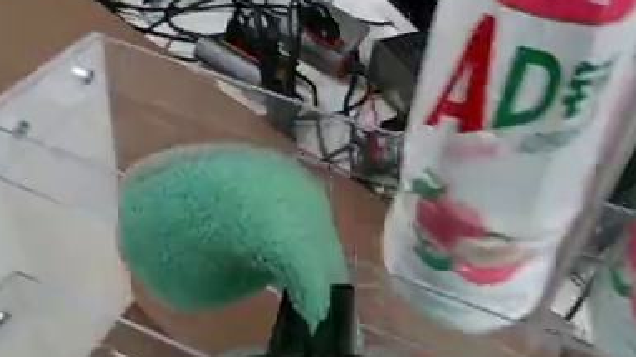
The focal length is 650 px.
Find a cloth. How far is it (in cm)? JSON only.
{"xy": [225, 224], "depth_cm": 14.6}
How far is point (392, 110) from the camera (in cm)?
66.2
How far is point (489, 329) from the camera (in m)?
0.23
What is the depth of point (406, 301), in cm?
23.7
